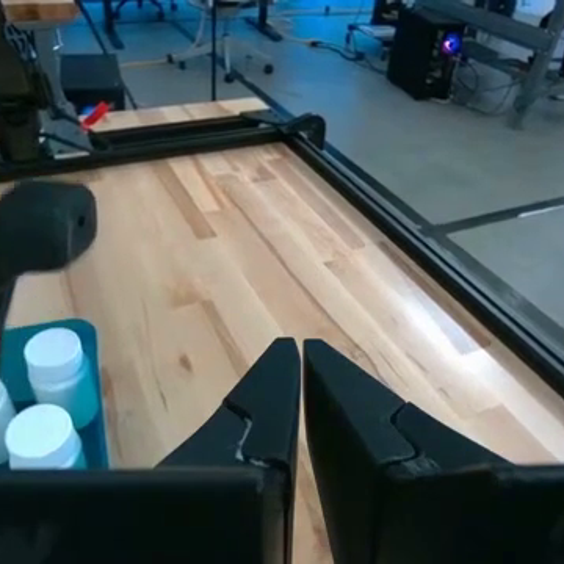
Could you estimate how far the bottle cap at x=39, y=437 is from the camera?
28.1 centimeters
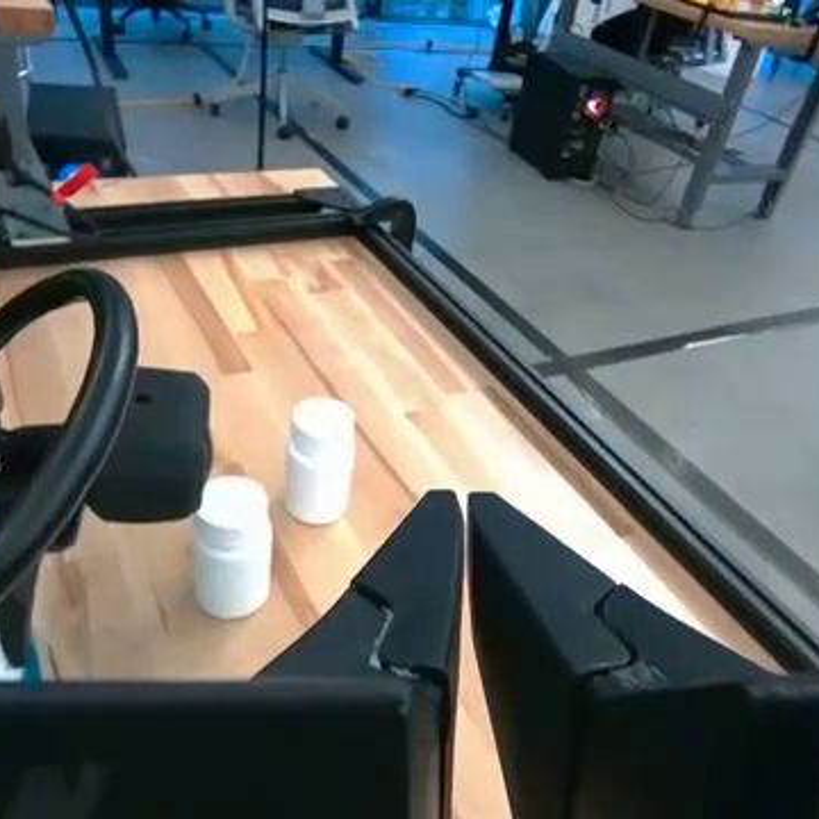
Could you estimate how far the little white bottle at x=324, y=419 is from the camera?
42.7 centimeters
